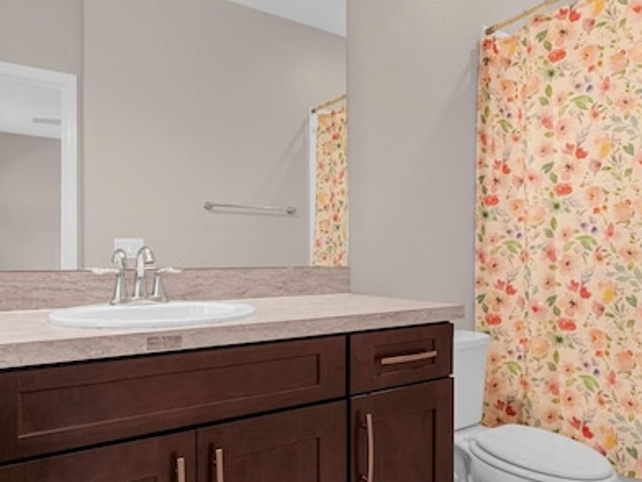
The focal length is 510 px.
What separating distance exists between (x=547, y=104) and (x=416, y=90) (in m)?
0.54

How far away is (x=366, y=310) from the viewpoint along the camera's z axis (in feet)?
4.44

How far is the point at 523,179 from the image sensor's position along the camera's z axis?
2197 mm

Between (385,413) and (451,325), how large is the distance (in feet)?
1.11

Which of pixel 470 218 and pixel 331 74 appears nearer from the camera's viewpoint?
pixel 331 74

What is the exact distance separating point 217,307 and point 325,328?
1.16 ft

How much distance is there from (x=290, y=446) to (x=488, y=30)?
2.02 m

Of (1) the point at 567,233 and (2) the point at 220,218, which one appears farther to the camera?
(1) the point at 567,233

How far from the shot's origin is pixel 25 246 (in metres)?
1.39

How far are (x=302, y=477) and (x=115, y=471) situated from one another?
0.43 meters

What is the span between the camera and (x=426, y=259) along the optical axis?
217 centimetres

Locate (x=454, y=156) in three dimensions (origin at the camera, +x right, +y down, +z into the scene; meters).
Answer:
(0.58, -0.37, 2.27)

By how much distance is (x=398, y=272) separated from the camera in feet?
6.84

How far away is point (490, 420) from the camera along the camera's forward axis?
231 centimetres

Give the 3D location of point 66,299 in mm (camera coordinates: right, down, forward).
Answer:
(-725, 167, 1438)

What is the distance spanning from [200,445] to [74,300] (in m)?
0.67

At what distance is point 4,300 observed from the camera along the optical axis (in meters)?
1.35

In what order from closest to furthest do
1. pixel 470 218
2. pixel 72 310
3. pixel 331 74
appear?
pixel 72 310, pixel 331 74, pixel 470 218

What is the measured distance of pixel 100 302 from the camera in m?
1.48

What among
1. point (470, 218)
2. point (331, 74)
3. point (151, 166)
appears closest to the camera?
point (151, 166)

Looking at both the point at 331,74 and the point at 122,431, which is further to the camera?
the point at 331,74

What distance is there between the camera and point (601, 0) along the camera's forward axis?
1.96 meters

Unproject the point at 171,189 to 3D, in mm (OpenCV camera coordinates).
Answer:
(-474, -161, 1619)
